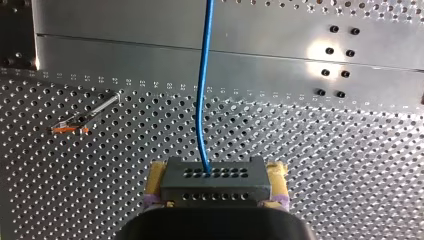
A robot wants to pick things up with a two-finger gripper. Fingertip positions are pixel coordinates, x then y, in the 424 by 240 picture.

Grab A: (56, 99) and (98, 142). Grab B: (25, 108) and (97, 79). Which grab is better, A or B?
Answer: A

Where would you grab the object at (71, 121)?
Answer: [[77, 133], [78, 110]]

